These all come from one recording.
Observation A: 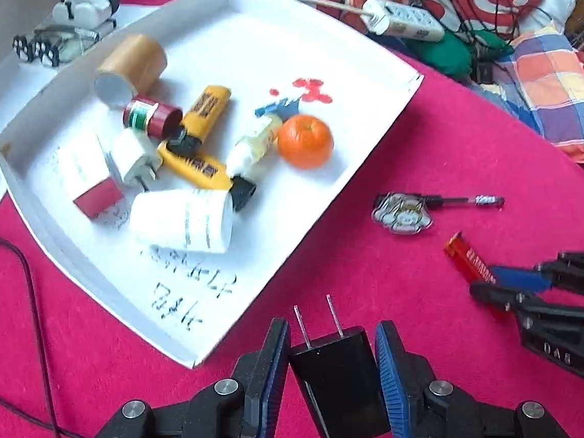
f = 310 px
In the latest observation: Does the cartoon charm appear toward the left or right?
right
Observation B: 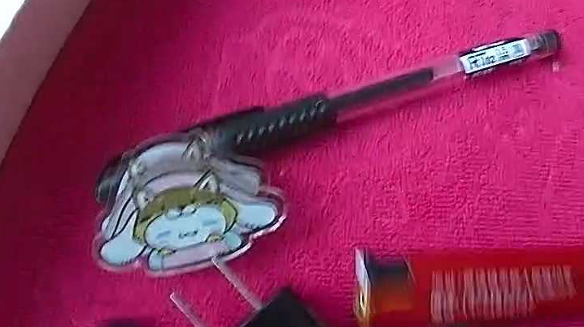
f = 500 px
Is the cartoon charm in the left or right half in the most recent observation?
left
